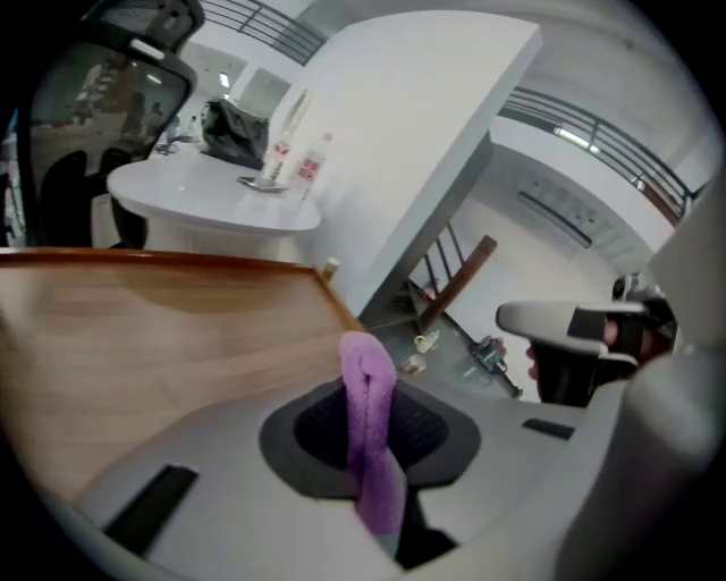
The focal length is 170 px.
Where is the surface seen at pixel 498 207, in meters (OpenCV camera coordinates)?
(2.173, -1.318, 2.173)

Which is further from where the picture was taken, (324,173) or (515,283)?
(515,283)

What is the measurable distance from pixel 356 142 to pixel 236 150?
18.44 inches

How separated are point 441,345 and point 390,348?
91.6 cm

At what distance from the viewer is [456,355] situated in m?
1.911

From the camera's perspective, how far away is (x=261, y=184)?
34.7cm

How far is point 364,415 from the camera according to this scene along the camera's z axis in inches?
3.28

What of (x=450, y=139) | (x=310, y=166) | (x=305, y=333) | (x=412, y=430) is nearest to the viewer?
(x=412, y=430)

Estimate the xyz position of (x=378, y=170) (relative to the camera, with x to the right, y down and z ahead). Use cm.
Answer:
(4.7, -36.7, 46.8)

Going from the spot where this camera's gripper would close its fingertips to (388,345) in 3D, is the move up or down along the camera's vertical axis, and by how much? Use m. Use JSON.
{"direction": "down", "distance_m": 0.434}

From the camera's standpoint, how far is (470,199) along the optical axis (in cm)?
244.2

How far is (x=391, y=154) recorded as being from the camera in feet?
1.425

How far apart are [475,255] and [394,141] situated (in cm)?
136.6

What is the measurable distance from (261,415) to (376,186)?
56.8 cm

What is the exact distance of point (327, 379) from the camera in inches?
7.22

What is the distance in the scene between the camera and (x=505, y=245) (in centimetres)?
216.3

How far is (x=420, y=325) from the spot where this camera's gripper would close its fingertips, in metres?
1.759

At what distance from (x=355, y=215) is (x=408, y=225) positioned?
0.182 m

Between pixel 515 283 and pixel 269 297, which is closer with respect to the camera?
pixel 269 297

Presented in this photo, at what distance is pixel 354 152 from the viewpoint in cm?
54.7

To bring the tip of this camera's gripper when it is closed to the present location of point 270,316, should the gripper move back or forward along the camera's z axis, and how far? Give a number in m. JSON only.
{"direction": "forward", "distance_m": 0.096}

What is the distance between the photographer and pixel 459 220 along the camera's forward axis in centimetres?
258.3

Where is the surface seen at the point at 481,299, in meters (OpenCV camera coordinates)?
(1.882, 0.162, 2.408)

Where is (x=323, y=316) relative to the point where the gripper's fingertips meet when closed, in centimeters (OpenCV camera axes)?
(-7.0, -1.1, 15.3)

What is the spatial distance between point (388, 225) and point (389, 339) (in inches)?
48.17

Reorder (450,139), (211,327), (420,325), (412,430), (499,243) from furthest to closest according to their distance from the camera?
(499,243) → (420,325) → (450,139) → (211,327) → (412,430)
